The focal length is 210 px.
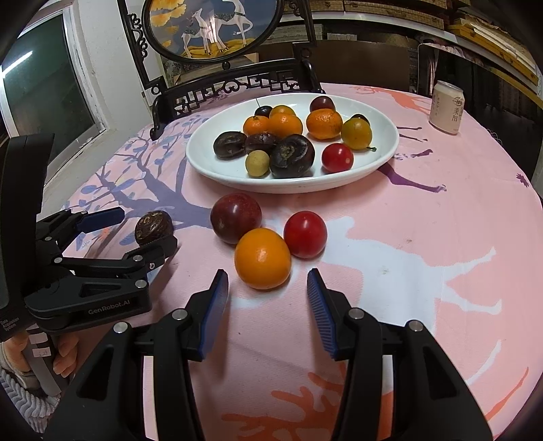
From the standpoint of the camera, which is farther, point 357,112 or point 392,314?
point 357,112

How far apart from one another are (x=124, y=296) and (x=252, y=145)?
0.175 metres

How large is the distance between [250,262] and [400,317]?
0.333 feet

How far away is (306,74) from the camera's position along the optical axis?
0.372 metres

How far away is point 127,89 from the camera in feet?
2.939

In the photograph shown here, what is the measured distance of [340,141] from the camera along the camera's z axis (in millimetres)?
231

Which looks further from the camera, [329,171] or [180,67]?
[180,67]

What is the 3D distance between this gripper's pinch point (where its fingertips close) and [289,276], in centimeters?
1.7

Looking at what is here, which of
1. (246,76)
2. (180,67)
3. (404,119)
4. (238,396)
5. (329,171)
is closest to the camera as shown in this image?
(238,396)

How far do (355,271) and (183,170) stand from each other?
0.775 ft

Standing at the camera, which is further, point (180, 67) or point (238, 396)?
point (180, 67)

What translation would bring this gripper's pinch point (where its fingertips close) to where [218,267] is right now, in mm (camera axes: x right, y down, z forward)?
(-39, -1, 24)

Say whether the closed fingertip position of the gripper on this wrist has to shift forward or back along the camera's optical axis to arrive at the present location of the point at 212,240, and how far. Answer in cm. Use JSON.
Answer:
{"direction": "forward", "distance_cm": 4.2}

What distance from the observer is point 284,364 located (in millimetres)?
99

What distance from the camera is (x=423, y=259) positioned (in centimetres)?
12.2

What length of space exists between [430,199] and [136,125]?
1.508 m

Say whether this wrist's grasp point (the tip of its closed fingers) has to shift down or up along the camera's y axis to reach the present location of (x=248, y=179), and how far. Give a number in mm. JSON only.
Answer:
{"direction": "up", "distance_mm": 68}

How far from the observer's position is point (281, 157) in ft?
0.597

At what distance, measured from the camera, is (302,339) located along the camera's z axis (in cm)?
10.8

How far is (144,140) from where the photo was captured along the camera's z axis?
41.0cm

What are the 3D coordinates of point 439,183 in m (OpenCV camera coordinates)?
(0.186, -0.041, 0.167)

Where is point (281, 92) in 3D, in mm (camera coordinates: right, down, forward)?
(30, -309, 430)

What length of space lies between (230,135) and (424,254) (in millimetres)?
232

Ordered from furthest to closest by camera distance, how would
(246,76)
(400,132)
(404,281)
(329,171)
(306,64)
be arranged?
(246,76) > (306,64) > (400,132) > (329,171) > (404,281)

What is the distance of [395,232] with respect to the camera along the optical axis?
5.68 inches

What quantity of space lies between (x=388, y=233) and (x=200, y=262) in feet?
0.496

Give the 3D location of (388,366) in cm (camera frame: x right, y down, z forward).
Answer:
(7.0, 8.5, 8.5)
